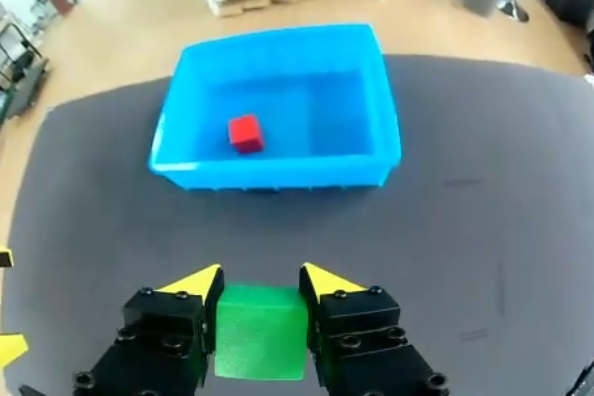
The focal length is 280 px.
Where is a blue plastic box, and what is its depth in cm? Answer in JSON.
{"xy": [273, 173], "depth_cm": 23.9}
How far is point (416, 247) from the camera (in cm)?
23.3
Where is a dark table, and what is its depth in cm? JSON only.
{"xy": [496, 257], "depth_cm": 20.3}
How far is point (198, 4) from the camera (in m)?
1.731
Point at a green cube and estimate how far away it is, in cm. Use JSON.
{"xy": [260, 332], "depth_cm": 8.7}
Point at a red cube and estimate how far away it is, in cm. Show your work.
Pixel: (245, 133)
Opposite edges: (230, 138), (261, 130)
Apparent span = √((261 − 230)² + (138 − 130)²) = 32 px
Actual span ≈ 3.3 cm
Depth = focal length × actual span / apparent span = 280 × 3.3 / 32 = 28.9 cm
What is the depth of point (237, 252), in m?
0.271
